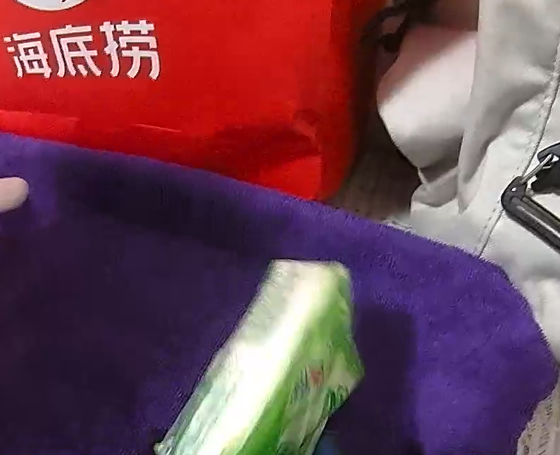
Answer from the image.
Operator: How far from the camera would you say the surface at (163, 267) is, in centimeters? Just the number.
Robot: 18.7
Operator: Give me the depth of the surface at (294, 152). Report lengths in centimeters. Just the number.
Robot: 17.9
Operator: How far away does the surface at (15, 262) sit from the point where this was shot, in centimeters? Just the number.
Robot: 19.0
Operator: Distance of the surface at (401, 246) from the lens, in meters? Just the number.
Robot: 0.164
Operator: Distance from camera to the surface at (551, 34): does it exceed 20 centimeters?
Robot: No
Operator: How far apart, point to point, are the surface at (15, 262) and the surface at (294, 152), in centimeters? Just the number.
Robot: 14.6
